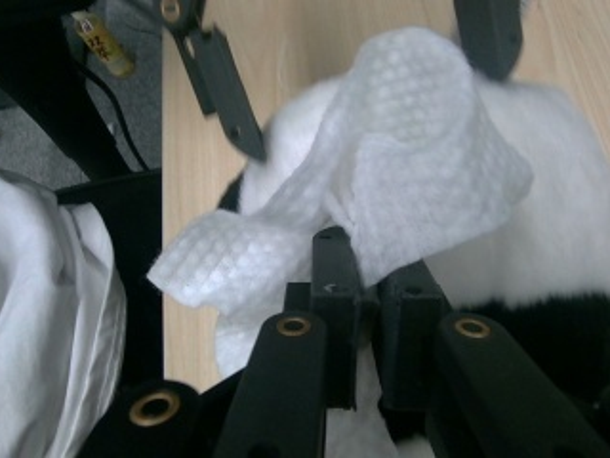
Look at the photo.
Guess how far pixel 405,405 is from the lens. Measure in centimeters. Around 7.8 centimeters.
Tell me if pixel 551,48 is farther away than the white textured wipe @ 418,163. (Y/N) Y
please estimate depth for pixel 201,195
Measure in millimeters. I'd say 260 millimeters.
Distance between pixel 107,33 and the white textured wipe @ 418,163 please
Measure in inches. Looks like 48.6 inches.
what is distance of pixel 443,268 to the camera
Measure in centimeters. Depth: 9.5 centimeters.
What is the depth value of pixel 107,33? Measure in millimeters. The depth is 1087 millimeters.
